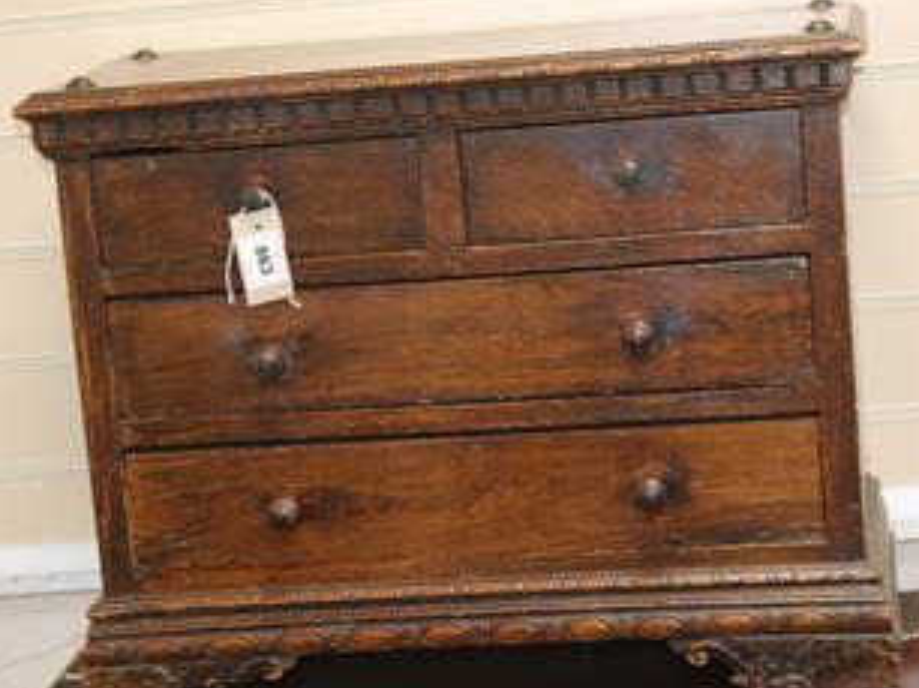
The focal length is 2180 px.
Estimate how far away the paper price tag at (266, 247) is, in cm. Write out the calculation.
Edge pixels: (256, 186), (277, 303)
Real span ~ 11.5 cm
Apparent span = sqrt((277 - 256)**2 + (303 - 186)**2) = 119 px
Distance = focal length * real span / apparent span = 2180 * 11.5 / 119 = 210.7 cm
